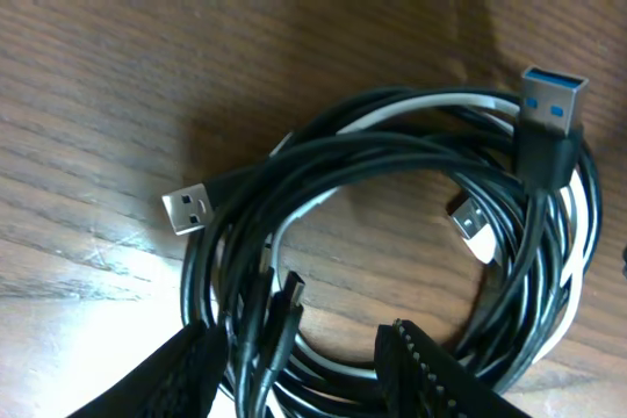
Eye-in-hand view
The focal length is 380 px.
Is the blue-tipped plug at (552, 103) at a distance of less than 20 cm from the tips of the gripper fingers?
Yes.
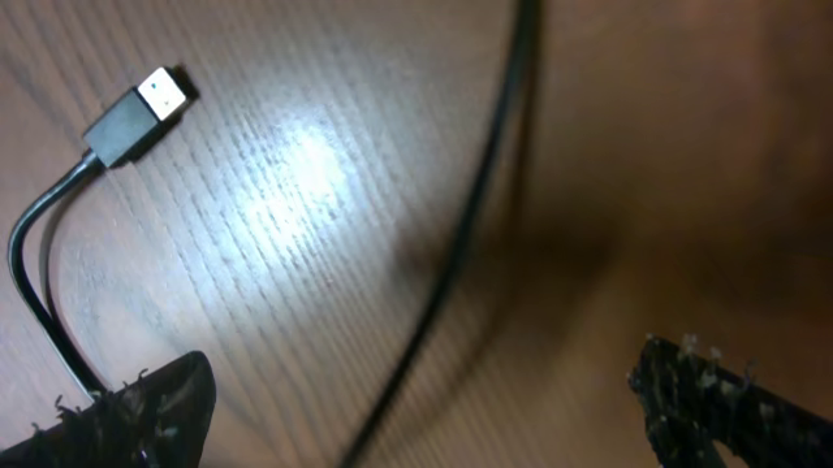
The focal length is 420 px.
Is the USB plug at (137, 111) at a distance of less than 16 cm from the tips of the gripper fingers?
Yes.
